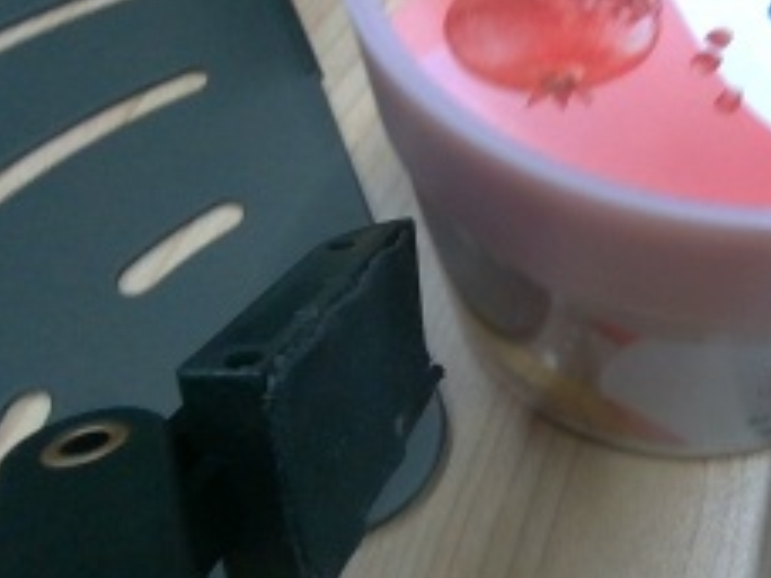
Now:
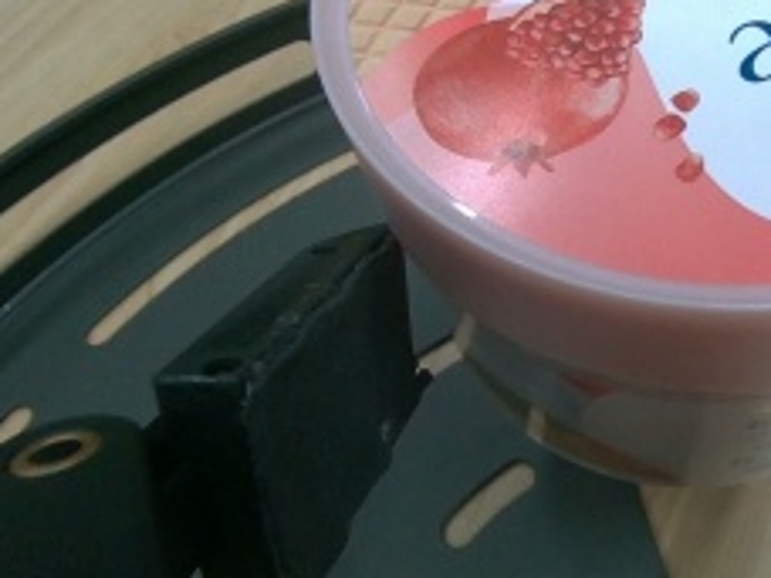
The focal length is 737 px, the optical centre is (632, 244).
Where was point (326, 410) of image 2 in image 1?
on the gripper
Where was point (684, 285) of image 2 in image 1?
moved
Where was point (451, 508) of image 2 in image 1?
[129, 261]
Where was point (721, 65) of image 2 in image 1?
moved
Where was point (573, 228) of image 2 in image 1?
moved
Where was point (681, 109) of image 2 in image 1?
moved
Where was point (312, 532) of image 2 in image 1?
on the gripper
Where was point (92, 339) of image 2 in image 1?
out of view
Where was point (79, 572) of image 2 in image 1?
on the gripper
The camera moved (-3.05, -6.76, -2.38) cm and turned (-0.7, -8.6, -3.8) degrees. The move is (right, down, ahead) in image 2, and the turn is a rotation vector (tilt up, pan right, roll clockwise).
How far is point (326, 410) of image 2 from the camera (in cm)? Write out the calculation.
Match in image 1: it moves with the camera, so can't triangulate
Depth by eye ~ 7.6 cm
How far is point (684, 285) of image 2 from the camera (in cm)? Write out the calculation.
Match in image 1: it moved, so can't triangulate
Depth by eye ~ 6.1 cm
